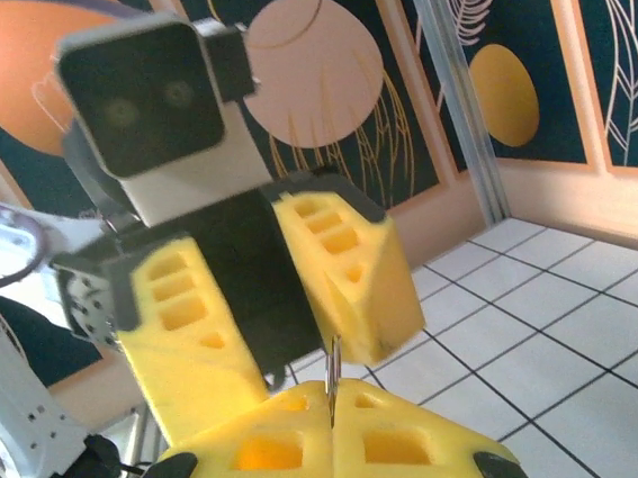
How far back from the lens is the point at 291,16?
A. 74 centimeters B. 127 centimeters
A
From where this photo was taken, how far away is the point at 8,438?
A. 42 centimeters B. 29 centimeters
A
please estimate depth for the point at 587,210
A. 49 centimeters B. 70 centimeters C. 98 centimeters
B
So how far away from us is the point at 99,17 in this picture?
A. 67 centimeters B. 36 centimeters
A
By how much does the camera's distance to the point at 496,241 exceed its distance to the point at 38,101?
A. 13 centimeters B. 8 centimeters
A
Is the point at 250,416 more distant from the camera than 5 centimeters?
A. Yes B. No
A
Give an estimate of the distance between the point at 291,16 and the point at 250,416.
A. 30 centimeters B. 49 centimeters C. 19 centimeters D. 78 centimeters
D
